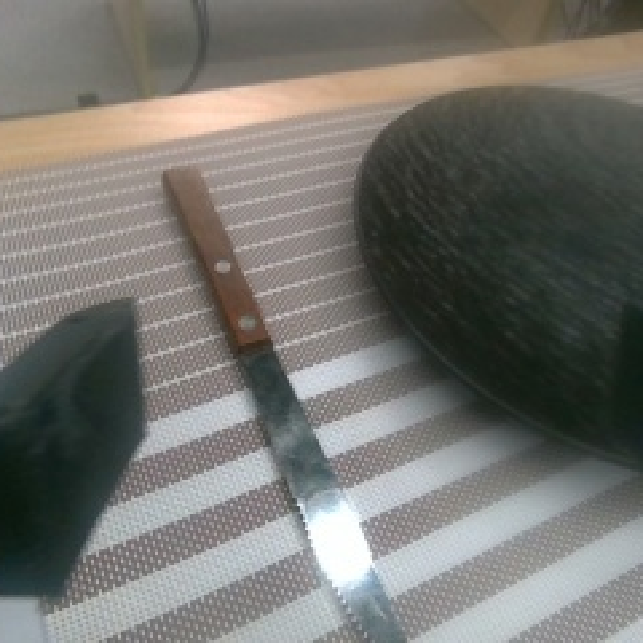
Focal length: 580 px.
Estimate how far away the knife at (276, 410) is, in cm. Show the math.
Actual size: about 1.5 cm
Edge pixels: (257, 418), (299, 401)
Apparent size = sqrt((299 - 257)^2 + (418 - 401)^2) = 45 px
Distance = focal length * actual size / apparent size = 580 * 1.5 / 45 = 19.3 cm
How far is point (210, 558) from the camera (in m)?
0.16
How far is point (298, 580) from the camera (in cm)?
16.2
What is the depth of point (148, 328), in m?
0.21
